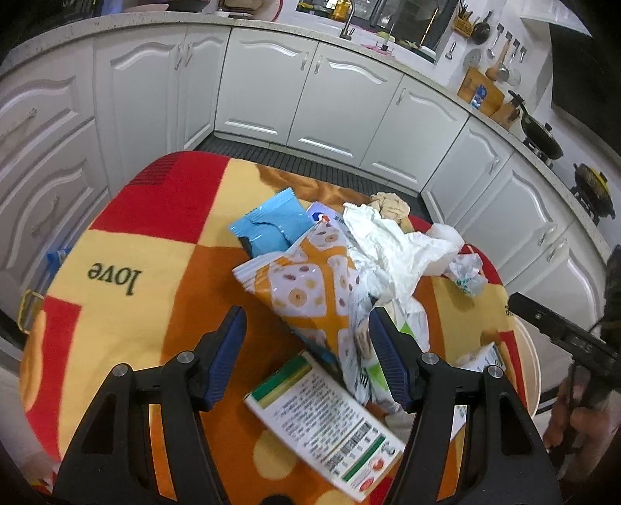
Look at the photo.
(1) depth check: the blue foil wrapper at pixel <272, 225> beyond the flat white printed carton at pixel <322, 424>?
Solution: Yep
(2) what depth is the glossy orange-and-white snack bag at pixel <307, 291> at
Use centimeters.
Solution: 10.8 centimeters
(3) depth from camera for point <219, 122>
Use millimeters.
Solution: 1180 millimeters
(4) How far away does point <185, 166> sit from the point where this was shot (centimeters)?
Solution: 25.6 centimeters
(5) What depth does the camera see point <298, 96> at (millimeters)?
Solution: 1055 millimeters
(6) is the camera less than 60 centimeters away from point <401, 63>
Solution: Nope
